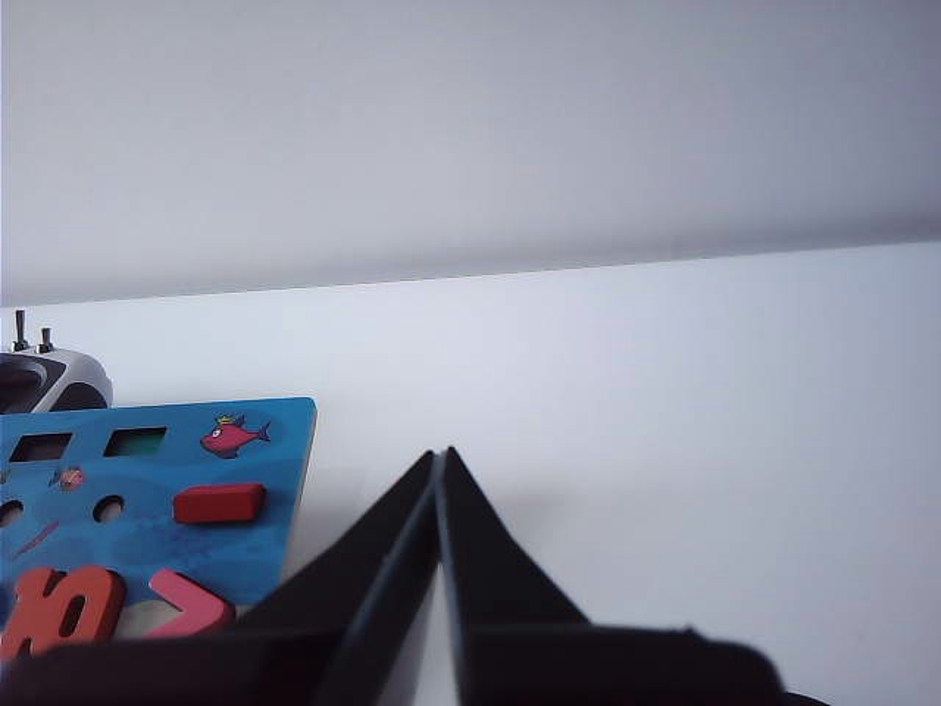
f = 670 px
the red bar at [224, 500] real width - 1.5 cm.
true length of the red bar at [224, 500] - 3.5 cm.
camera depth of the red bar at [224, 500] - 27.2 cm.
